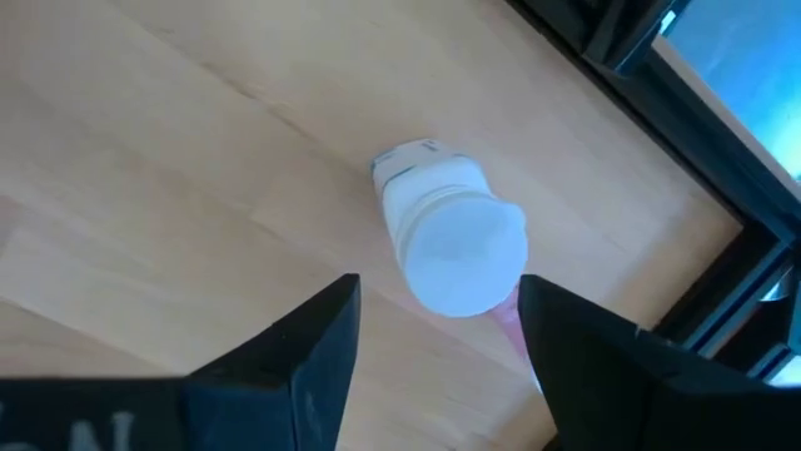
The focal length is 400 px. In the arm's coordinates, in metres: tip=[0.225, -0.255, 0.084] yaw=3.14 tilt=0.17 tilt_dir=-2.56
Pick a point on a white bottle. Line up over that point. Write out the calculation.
White bottle: at (457, 229)
Going straight down, the gripper lands at: (428, 272)
Gap right in the picture ≈ 0.009 m
Gap up in the picture ≈ 0.013 m
Picture right, in the arm's axes = (cos(yaw), sin(yaw)) = (cos(3.14), sin(3.14)) = (-1.000, 0.002)
Picture up, in the arm's axes = (-sin(yaw), cos(yaw)) = (-0.002, -1.000)
Move = gap right × picture right + gap up × picture up = 0.009 × (-1.000, 0.002) + 0.013 × (-0.002, -1.000) = (-0.009, -0.013) m
Goal = tip + move = (0.225, -0.255) + (-0.009, -0.013) = (0.216, -0.268) m
Distance to move = √((-0.009)² + (-0.013)²) = 0.016 m
Lined up already (within 0.02 m)? 0.016 < 0.02, so yes
